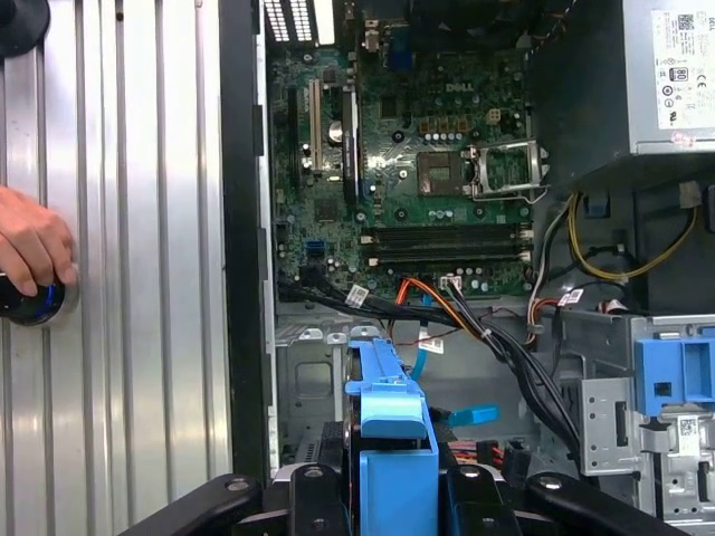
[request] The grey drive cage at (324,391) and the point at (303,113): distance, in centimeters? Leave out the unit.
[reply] 26.5
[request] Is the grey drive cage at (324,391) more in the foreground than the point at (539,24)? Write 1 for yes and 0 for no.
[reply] 0
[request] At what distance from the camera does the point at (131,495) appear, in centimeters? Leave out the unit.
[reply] 43.2
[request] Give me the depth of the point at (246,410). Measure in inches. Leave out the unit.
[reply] 10.2
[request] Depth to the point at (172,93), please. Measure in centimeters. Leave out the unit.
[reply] 44.2
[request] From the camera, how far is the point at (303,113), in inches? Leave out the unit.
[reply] 16.5
